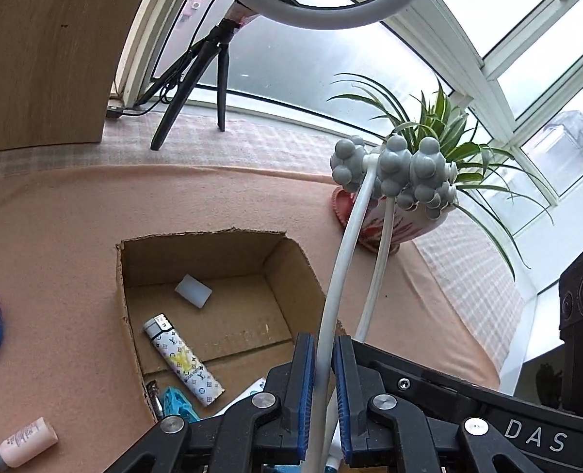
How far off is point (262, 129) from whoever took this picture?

54.8 centimetres

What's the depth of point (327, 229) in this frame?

44.2 centimetres

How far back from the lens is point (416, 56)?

63.7 centimetres

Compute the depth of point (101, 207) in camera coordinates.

26.8 centimetres

